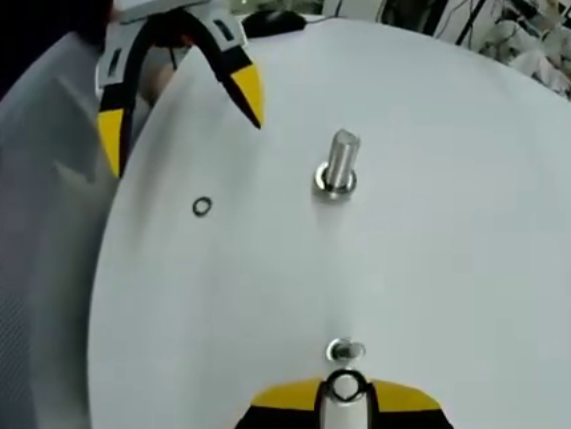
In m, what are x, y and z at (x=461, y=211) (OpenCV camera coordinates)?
(0.172, -0.009, 0.242)

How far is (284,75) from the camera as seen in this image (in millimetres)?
335

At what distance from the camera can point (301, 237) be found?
22.9 cm

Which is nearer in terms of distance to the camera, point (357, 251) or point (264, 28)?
point (357, 251)

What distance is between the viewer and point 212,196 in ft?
0.82

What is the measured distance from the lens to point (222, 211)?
242 millimetres

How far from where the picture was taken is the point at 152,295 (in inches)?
8.20

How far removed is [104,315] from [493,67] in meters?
0.73

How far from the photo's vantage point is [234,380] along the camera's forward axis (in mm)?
178

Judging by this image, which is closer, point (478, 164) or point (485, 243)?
point (485, 243)

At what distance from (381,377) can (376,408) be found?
4.83 inches

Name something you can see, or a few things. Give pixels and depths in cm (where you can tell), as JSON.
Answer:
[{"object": "small bolt", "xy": [348, 351]}, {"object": "counter", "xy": [471, 240], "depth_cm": 22.7}, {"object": "small washer", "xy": [348, 385]}]

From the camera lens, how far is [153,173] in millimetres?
265

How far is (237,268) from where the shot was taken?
0.22 m

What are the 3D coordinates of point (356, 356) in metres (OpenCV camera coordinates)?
(0.036, 0.075, 0.133)

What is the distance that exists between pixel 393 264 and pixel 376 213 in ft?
0.16

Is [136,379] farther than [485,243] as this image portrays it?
No

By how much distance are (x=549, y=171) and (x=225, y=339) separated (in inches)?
18.55
